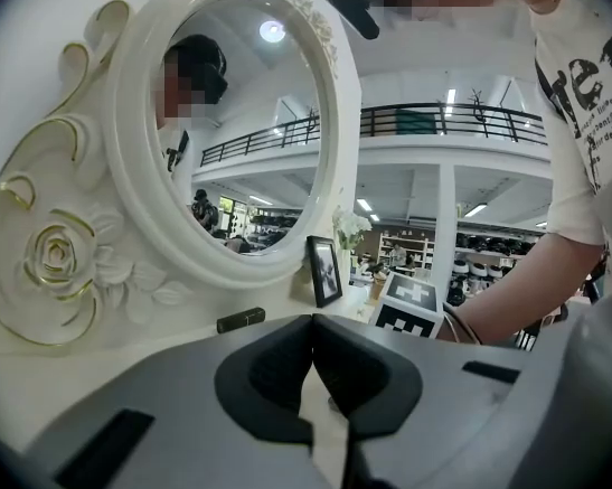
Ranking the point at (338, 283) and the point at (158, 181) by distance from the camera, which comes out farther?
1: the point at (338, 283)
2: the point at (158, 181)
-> 1: the point at (338, 283)
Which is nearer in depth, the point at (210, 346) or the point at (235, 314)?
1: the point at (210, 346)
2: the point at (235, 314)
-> 1: the point at (210, 346)
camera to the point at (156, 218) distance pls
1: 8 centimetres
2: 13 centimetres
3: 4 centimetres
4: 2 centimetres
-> 2: 13 centimetres
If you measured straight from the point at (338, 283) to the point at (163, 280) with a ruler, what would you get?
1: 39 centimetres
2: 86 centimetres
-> 1: 39 centimetres
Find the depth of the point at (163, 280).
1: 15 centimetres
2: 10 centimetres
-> 1: 15 centimetres
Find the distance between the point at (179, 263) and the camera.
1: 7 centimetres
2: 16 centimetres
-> 2: 16 centimetres
